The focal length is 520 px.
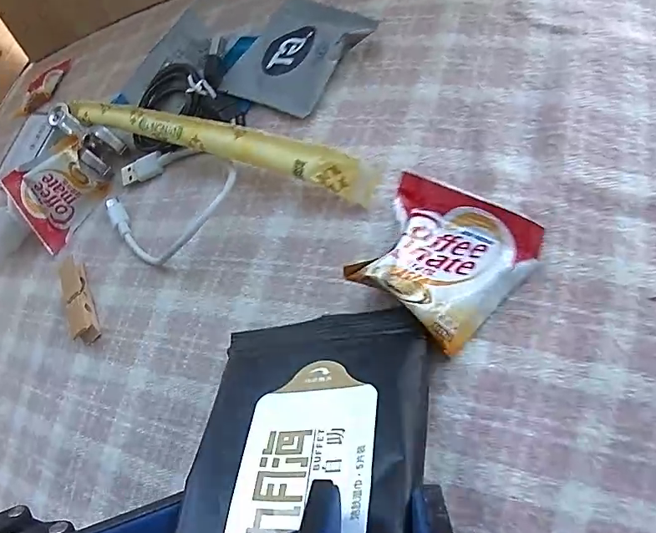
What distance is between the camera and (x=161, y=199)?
0.911ft

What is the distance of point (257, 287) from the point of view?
22.0 cm

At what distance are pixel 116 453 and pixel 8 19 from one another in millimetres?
564

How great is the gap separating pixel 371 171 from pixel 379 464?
0.134 m

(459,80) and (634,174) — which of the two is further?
(459,80)

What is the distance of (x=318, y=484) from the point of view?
11.5 cm

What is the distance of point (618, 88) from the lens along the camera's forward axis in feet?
0.634

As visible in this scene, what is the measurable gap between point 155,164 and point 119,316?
0.300 feet

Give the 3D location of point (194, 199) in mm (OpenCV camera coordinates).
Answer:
(-70, -37, 265)

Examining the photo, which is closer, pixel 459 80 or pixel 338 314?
pixel 338 314

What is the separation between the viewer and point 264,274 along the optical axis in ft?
0.726

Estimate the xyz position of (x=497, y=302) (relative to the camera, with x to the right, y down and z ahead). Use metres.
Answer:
(0.059, 0.011, 0.172)

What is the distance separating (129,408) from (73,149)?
0.172 metres

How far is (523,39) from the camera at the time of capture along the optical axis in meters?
0.227

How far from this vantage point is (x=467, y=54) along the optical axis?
236mm

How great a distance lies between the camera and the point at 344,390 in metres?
0.153

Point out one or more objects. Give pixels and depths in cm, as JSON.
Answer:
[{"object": "gripped black pack", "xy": [321, 426], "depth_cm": 14.3}]

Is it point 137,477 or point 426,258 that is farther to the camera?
point 137,477
